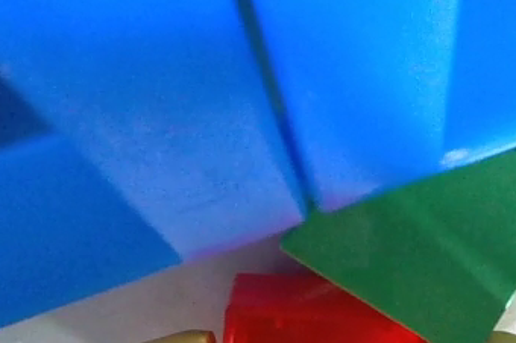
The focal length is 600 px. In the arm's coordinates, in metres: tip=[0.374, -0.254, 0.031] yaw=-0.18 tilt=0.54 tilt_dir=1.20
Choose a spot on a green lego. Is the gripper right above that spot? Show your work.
Green lego: pixel (434, 251)
Spot straight below the gripper: (342, 322)
Gap right in the picture ≈ 0.011 m
Gap up in the picture ≈ 0.014 m
Picture right, in the arm's axes = (cos(yaw), sin(yaw)) = (cos(-0.18), sin(-0.18)) = (0.984, -0.179)
Picture up, in the arm's axes = (-sin(yaw), cos(yaw)) = (0.179, 0.984)
Move = gap right × picture right + gap up × picture up = 0.011 × (0.984, -0.179) + 0.014 × (0.179, 0.984) = (0.013, 0.012) m
New position = tip + move = (0.374, -0.254) + (0.013, 0.012) = (0.387, -0.242) m
Distance to move = √(0.013² + 0.012²) = 0.018 m
Lined up (within 0.02 m)? 0.018 < 0.02, so yes
